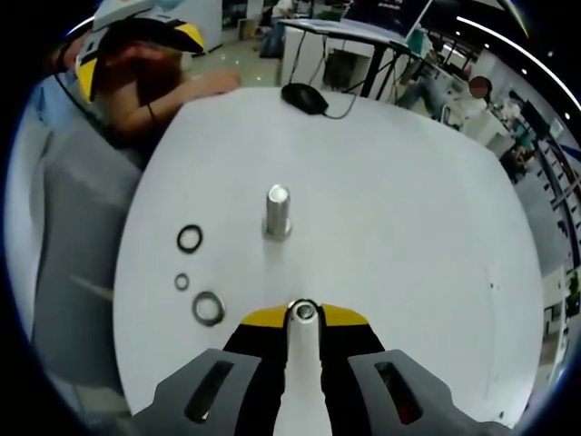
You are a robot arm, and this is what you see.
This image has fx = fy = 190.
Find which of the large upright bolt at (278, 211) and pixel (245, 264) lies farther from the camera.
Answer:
pixel (245, 264)
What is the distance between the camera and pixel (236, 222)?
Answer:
21.0 cm
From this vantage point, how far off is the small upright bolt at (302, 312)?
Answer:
12.6 cm
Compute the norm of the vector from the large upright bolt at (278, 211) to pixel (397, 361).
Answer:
13.6 cm
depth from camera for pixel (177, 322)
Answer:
15.0 cm
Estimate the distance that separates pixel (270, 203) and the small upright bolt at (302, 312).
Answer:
8.7 cm
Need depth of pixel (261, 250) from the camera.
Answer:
19.8 cm
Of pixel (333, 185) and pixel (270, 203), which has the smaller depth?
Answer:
pixel (270, 203)
